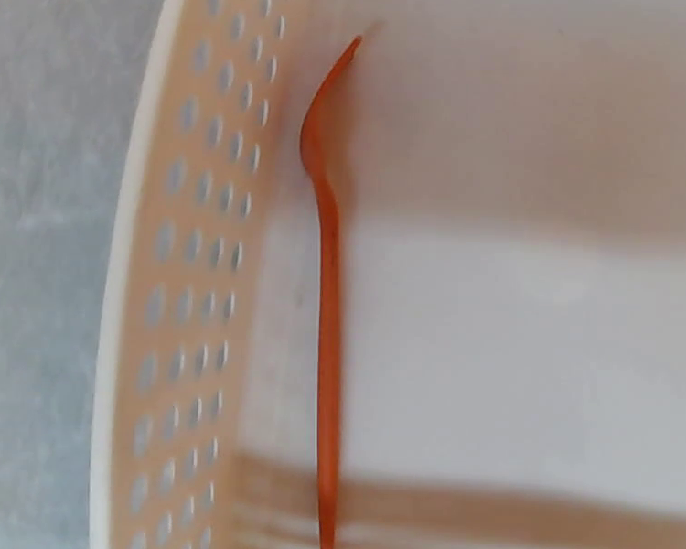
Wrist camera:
From the viewpoint of this photo, point (251,413) is 19.9 cm away.
Measured from the camera, point (109,522) is 12.1 cm away.
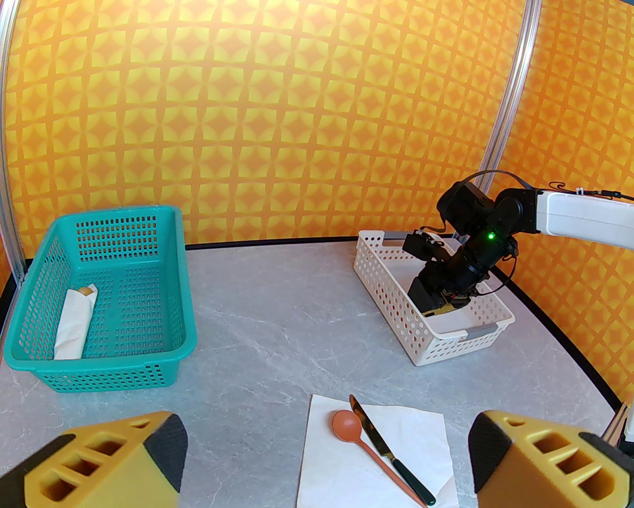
From the viewpoint of this photo, point (205,425) is 35.1 cm away.
Measured from the camera, point (134,270) is 54.8 cm away.
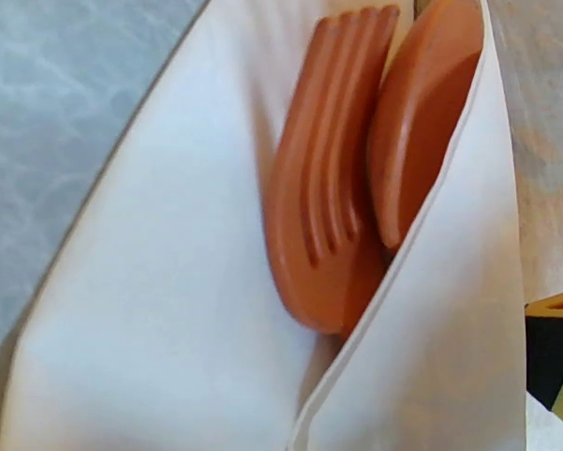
From the viewpoint of this photo, point (250,141) is 8.6 cm away.
Measured from the camera, point (357,63) is 9.5 cm away.
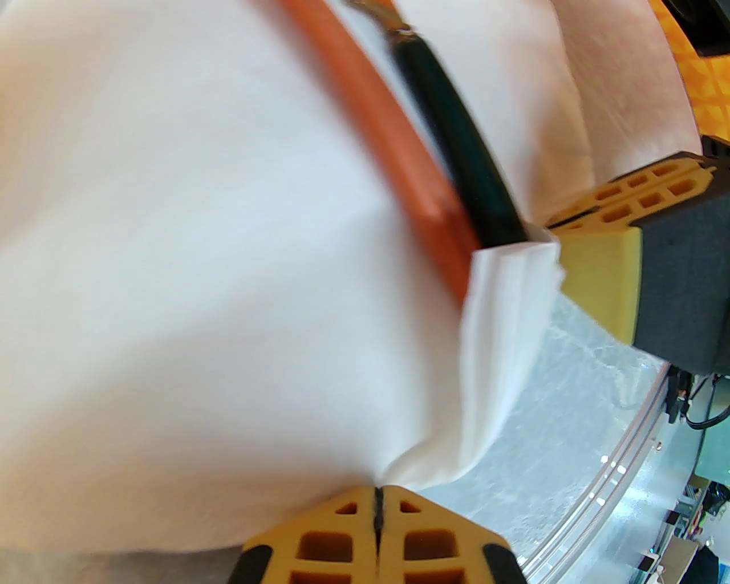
From the viewpoint of this photo, point (542,272) is 8.9 cm away.
Measured from the camera, point (439,52) is 8.8 cm away.
